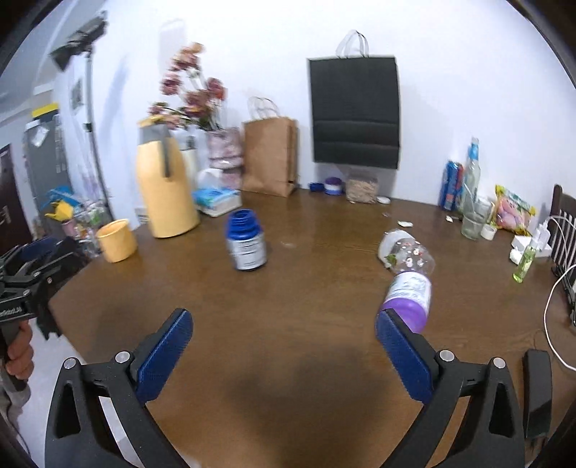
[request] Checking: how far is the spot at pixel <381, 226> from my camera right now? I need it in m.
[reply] I'd say 0.508 m.
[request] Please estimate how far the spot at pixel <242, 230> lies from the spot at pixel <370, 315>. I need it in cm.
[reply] roughly 23.8 cm
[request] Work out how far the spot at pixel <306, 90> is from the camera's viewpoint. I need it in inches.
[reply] The depth is 23.5 in.
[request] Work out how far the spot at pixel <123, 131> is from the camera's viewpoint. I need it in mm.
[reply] Maybe 942 mm.
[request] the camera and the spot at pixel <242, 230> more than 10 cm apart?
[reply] yes
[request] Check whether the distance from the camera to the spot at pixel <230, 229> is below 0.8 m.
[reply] yes
